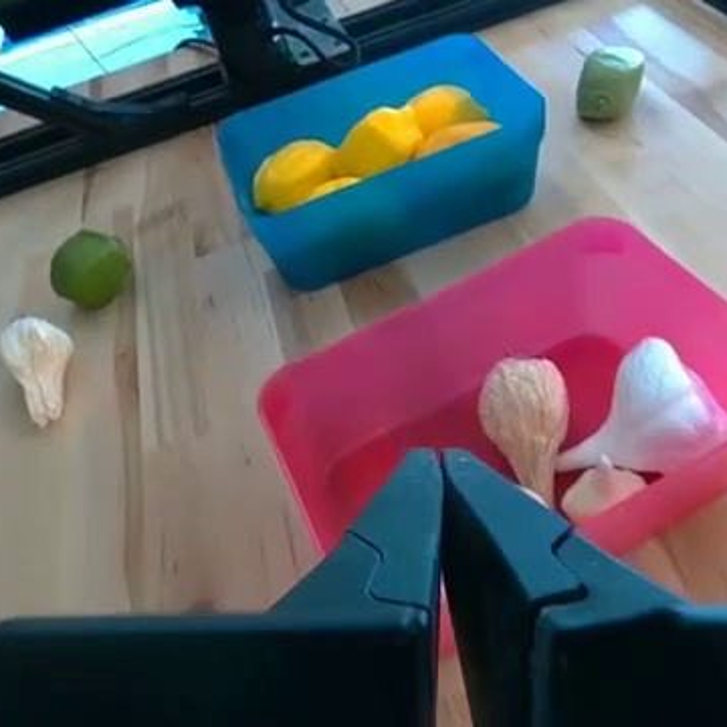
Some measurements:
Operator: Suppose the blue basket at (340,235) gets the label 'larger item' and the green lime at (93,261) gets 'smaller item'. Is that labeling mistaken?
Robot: No.
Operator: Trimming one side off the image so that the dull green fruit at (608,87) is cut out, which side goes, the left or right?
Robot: Right.
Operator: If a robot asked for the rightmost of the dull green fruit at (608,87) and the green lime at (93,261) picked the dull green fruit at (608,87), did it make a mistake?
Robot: No.
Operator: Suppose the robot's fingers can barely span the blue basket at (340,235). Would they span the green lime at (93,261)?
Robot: Yes.
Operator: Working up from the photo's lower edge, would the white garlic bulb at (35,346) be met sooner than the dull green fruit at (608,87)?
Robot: Yes.
